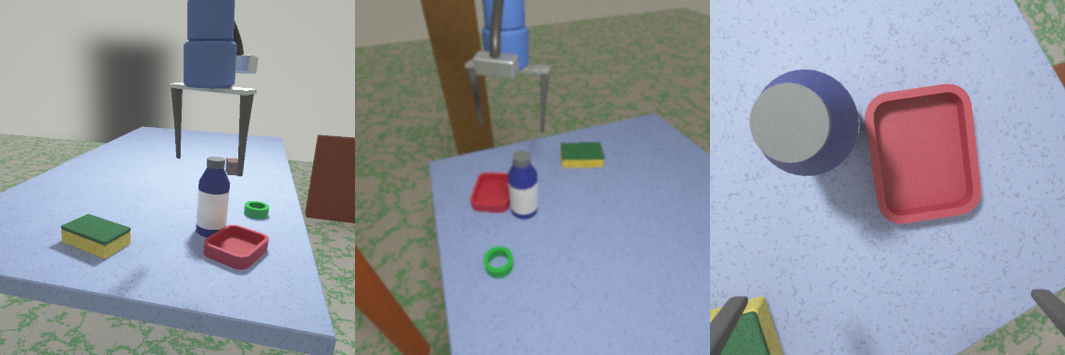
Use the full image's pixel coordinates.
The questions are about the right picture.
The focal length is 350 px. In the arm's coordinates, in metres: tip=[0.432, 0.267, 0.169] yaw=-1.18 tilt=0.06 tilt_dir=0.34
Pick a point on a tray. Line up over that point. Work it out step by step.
Tray: at (923, 153)
Going straight down, the gripper lands at: (875, 210)
Gap right in the image: about 0.037 m
Gap up in the image: about 0.043 m
Image right, in the arm's axes = (cos(yaw), sin(yaw)) = (cos(-1.18), sin(-1.18)) = (0.381, -0.925)
Image up, in the arm's axes = (-sin(yaw), cos(yaw)) = (0.925, 0.381)
Move = gap right * image right + gap up * image up = 0.037 * (0.381, -0.925) + 0.043 * (0.925, 0.381) = (0.054, -0.018) m
New position = tip + move = (0.432, 0.267) + (0.054, -0.018) = (0.486, 0.249) m
Length of the move = sqrt(0.054^2 + (-0.018)^2) = 0.057 m
Lined up before the move (within 0.02 m)? 0.057 >= 0.02, so no
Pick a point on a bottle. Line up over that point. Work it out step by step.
Bottle: at (805, 122)
Going straight down, the gripper lands at: (875, 210)
Gap right in the image: about -0.031 m
Gap up in the image: about 0.067 m
Image right, in the arm's axes = (cos(yaw), sin(yaw)) = (cos(-1.18), sin(-1.18)) = (0.381, -0.925)
Image up, in the arm's axes = (-sin(yaw), cos(yaw)) = (0.925, 0.381)
Move = gap right * image right + gap up * image up = -0.031 * (0.381, -0.925) + 0.067 * (0.925, 0.381) = (0.050, 0.054) m
New position = tip + move = (0.432, 0.267) + (0.050, 0.054) = (0.482, 0.321) m
Length of the move = sqrt(0.050^2 + 0.054^2) = 0.074 m
Lined up before the move (within 0.02 m)? 0.074 >= 0.02, so no
